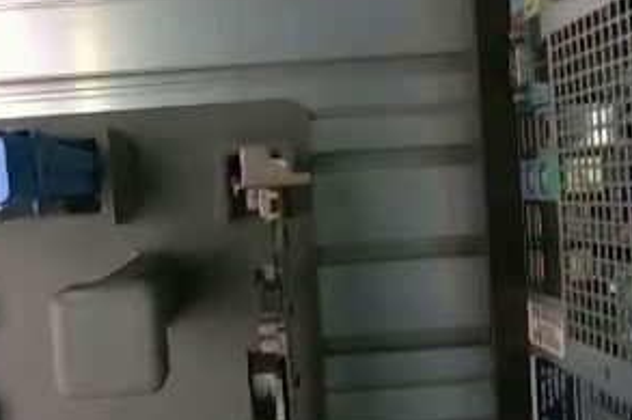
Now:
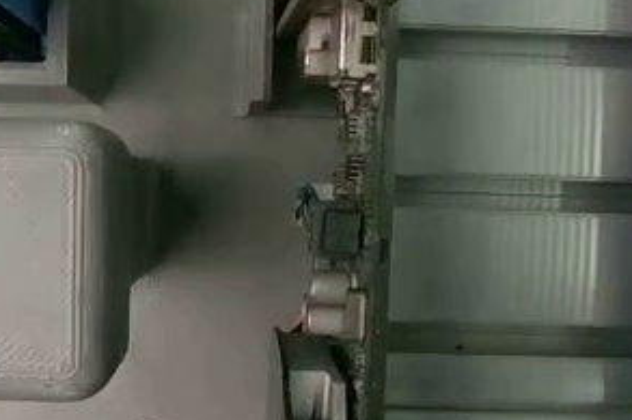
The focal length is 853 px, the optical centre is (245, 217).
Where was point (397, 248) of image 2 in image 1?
[324, 291]
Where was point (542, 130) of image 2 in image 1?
[407, 208]
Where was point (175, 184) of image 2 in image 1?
[182, 265]
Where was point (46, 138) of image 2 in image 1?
[132, 297]
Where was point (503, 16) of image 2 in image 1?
[375, 140]
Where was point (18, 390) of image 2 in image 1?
[130, 393]
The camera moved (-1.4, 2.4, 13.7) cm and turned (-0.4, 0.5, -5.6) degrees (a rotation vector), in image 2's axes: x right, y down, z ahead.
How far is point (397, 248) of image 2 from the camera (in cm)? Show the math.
Same point in image 1: (324, 291)
Lens distortion: small
With the camera's turn undone = (324, 291) rotated by (0.4, -0.5, 5.6) degrees = (309, 292)
Disparity in x = 309 − 397 = -88 px
Pixels from centre = 309 − 245 = 64 px
Depth = (focal length × move right − pixels from centre × move ahead) ÷ disparity = (853 × (-1.4) − 64 × 13.7) ÷ (-88) = (-1194.2 − 876.8) ÷ (-88) = -2071 ÷ (-88) = 23.5 cm
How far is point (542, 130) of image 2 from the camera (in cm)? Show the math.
Same point in image 1: (407, 208)
Lens distortion: small
With the camera's turn undone = (407, 208) rotated by (0.4, -0.5, 5.6) degrees = (400, 218)
Disparity in x = 400 − 542 = -142 px
Pixels from centre = 400 − 245 = 155 px
Depth = (focal length × move right − pixels from centre × move ahead) ÷ disparity = (853 × (-1.4) − 155 × 13.7) ÷ (-142) = (-1194.2 − 2123.5) ÷ (-142) = -3317.7 ÷ (-142) = 23.4 cm
